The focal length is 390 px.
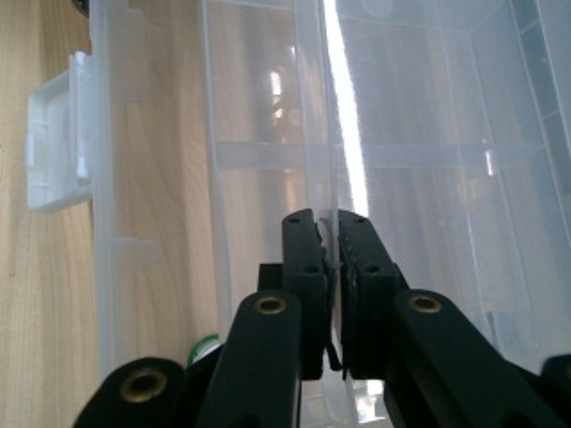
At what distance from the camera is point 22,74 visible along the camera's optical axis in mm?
266

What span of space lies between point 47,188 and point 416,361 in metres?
0.200

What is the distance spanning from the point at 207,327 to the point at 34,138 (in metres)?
0.153

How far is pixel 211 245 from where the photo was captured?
0.900 feet

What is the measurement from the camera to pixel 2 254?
23.9 centimetres

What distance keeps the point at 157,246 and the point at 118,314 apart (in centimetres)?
10.3

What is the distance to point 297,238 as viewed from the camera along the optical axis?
100 millimetres

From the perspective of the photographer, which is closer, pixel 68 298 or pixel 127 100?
pixel 68 298

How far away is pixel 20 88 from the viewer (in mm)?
264

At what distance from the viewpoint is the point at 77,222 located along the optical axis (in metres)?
0.255

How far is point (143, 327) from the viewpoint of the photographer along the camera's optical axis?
25.2 cm

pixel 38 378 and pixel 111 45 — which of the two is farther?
pixel 38 378

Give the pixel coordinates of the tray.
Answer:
(329, 179)

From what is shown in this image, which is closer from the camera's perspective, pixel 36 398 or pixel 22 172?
pixel 36 398

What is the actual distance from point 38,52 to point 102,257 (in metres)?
0.197

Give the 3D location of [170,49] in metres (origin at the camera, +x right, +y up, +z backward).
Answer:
(-0.089, 0.128, -0.302)

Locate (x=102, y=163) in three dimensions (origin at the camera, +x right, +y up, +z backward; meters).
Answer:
(-0.082, 0.023, -0.175)

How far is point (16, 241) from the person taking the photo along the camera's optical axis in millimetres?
242
